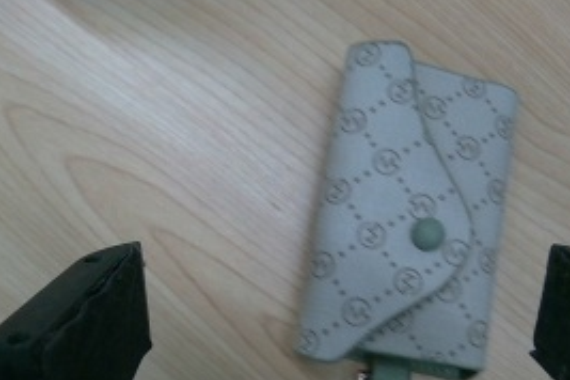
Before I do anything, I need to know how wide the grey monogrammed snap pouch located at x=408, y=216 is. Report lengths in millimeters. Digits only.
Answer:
62
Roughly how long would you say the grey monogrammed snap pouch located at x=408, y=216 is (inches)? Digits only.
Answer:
3.9
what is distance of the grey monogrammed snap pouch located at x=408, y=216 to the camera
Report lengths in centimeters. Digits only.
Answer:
14.6
